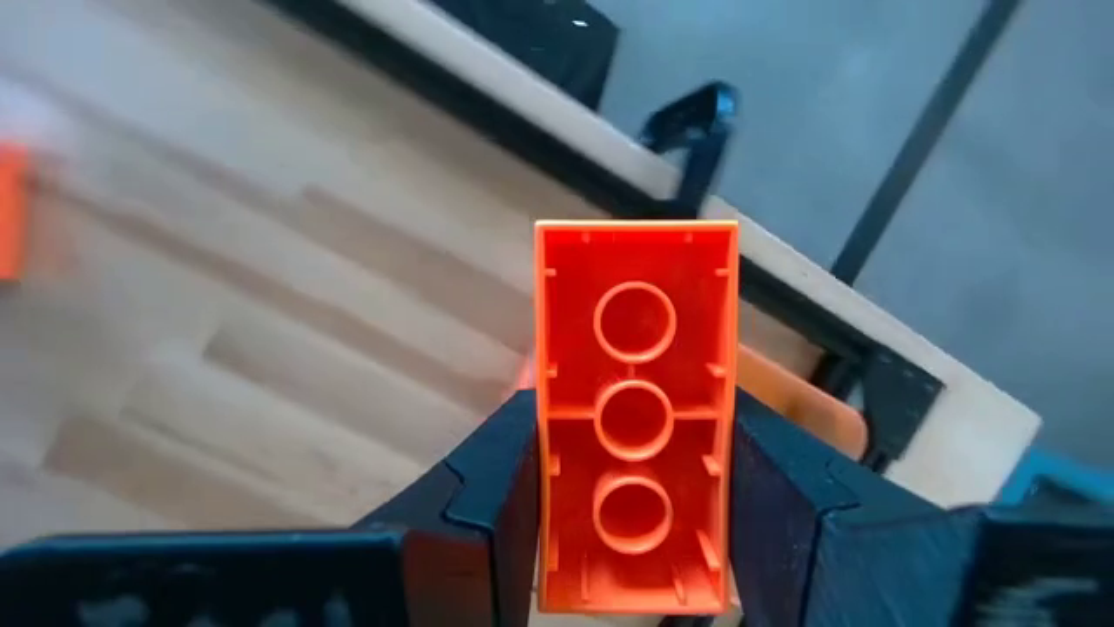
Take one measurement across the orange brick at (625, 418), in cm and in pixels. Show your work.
Real span ≈ 3.1 cm
Endpoints: (536, 418), (733, 418)
Span in the image = 733 - 536 = 197 px
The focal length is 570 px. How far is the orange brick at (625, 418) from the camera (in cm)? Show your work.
Depth = focal length × real span / span in the image = 570 × 3.1 / 197 = 9.0 cm
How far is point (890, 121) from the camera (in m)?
1.305
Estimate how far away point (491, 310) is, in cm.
33.6
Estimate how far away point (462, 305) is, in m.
0.332
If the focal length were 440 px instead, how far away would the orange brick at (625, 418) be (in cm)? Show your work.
Depth = focal length × real span / span in the image = 440 × 3.1 / 197 = 6.9 cm
